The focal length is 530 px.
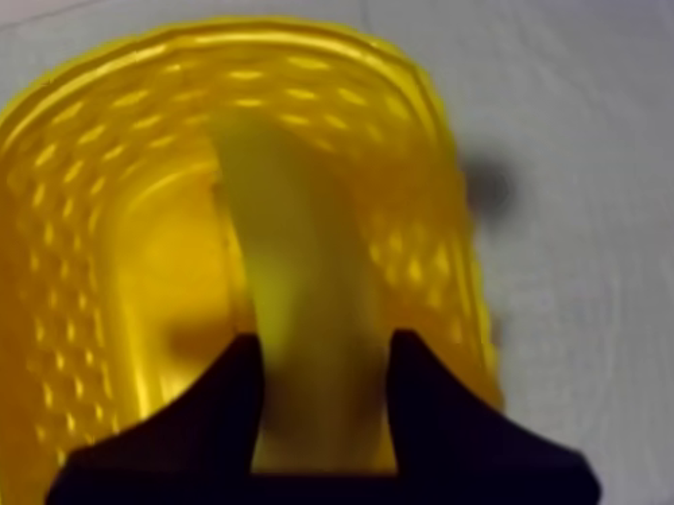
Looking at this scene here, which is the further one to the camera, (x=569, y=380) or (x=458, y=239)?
(x=569, y=380)

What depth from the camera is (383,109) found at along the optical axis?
18.9cm

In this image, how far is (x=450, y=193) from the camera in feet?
0.564

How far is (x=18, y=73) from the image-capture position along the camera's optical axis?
27.0 centimetres

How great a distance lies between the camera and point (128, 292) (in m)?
0.246

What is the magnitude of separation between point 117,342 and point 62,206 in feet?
0.235

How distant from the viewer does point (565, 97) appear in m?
0.283

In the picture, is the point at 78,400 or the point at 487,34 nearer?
the point at 78,400

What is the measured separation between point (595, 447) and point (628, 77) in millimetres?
231

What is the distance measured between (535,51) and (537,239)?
0.117m

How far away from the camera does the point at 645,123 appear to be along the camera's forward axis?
0.931ft

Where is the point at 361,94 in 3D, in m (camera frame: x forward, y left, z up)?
(0.191, -0.009, 0.059)

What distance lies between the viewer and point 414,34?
0.930 ft

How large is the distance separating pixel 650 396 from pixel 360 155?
0.723 feet

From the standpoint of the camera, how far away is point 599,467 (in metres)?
0.253

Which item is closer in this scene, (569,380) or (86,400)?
(86,400)

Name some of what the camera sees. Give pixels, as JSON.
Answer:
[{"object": "banana", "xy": [282, 228]}]

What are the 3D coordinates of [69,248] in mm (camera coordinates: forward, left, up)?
(207, 116, 2)
